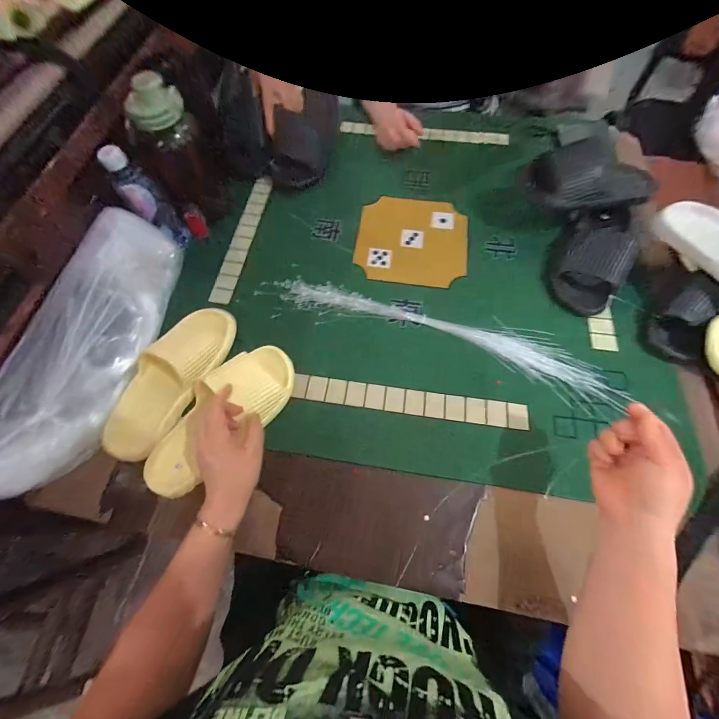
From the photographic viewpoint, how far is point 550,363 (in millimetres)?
507

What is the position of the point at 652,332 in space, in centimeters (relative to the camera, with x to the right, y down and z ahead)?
(48.0, -4.3, 51.7)

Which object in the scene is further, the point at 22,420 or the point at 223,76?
the point at 223,76

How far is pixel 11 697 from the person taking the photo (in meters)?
0.60

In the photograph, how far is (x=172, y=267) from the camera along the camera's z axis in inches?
22.98

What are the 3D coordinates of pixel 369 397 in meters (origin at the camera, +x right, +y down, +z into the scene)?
(0.016, 0.060, 0.505)

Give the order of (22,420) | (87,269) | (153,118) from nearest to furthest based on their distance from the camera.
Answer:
(22,420), (87,269), (153,118)

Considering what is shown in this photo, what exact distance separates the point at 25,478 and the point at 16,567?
0.21 metres

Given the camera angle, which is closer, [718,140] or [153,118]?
[153,118]

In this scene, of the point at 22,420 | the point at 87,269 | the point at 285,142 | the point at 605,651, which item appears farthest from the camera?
the point at 285,142

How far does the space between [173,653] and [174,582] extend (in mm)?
66

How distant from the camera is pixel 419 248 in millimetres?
630

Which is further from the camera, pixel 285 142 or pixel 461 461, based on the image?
pixel 285 142

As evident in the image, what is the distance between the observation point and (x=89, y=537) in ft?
2.09

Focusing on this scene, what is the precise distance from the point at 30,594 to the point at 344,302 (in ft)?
2.48

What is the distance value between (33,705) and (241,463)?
841 millimetres

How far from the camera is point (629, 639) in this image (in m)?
0.29

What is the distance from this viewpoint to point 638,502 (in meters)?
0.31

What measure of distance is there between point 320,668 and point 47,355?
0.52m

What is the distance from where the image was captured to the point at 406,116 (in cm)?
72.4

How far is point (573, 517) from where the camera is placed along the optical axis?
41.3 cm

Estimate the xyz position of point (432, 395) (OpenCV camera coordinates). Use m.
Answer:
(0.117, 0.058, 0.503)

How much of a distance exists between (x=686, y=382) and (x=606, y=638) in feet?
1.36
